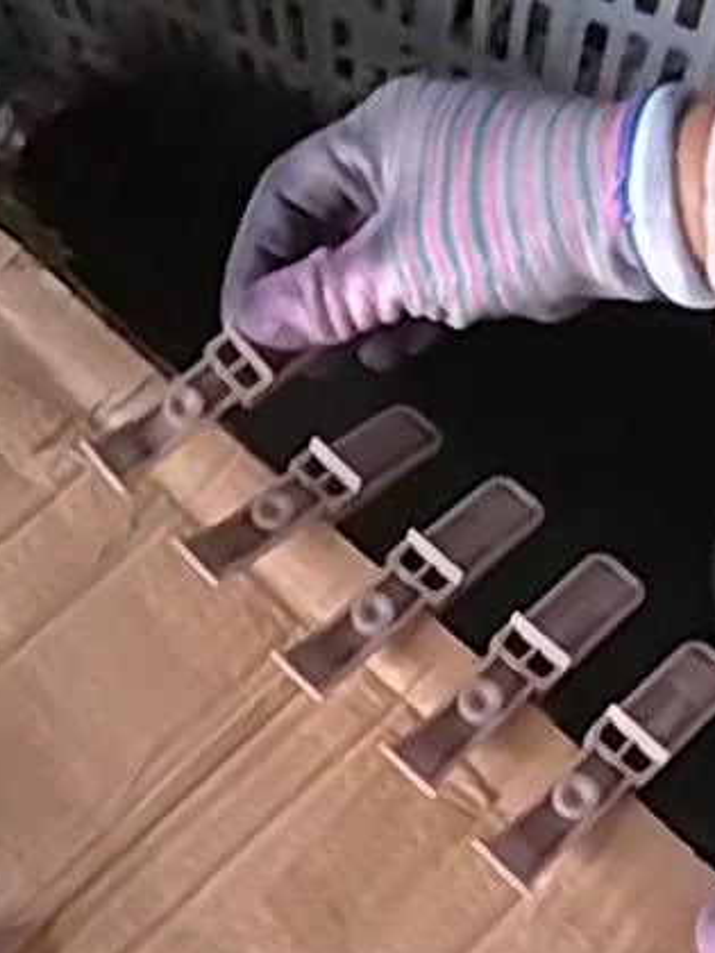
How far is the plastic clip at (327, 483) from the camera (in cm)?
46.0
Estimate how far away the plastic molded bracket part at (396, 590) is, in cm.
44.7
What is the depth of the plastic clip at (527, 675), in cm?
43.5
